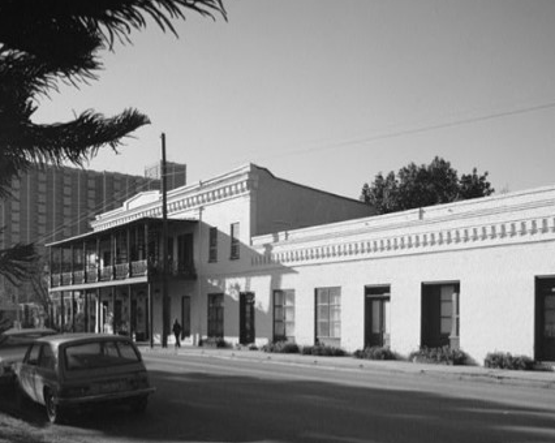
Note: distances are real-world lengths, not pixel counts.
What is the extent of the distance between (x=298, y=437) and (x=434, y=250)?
16.2 m

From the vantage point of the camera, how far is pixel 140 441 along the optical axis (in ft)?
33.3

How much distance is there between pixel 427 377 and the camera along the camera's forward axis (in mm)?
19814

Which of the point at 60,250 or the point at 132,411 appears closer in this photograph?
the point at 132,411

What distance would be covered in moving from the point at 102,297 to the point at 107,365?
133 ft

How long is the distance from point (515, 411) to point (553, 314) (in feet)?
32.4

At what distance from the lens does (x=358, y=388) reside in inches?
629

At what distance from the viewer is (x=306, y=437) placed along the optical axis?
32.6 feet

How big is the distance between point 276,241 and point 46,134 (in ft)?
102

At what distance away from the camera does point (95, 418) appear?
12.2 meters

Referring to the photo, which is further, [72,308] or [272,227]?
[72,308]

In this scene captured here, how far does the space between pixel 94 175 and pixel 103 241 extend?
1904 inches

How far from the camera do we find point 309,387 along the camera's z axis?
1624 centimetres

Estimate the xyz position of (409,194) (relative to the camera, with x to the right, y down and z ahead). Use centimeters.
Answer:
(907, -182, 4795)

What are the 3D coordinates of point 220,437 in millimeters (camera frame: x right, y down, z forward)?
(-788, 3066, 10214)

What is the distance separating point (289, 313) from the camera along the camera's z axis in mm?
32064

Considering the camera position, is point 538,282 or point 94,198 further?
point 94,198

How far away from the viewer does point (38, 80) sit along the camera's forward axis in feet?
7.75

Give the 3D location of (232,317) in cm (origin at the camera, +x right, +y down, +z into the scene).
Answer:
(-218, 478, 3580)

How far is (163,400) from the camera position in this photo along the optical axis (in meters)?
14.2

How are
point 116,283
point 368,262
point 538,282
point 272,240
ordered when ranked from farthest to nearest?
point 116,283, point 272,240, point 368,262, point 538,282

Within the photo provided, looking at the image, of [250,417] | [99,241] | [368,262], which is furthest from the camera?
[99,241]

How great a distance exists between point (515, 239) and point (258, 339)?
15.1 metres
